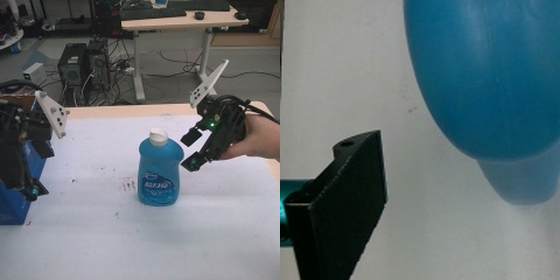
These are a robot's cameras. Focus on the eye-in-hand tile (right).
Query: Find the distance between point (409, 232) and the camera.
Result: 24.2 centimeters
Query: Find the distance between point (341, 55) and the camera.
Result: 31.3 centimeters
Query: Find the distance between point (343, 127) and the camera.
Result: 28.9 centimeters
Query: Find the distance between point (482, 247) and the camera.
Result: 22.1 centimeters
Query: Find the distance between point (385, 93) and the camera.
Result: 28.5 centimeters
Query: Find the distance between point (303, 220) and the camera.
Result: 7.0 centimeters
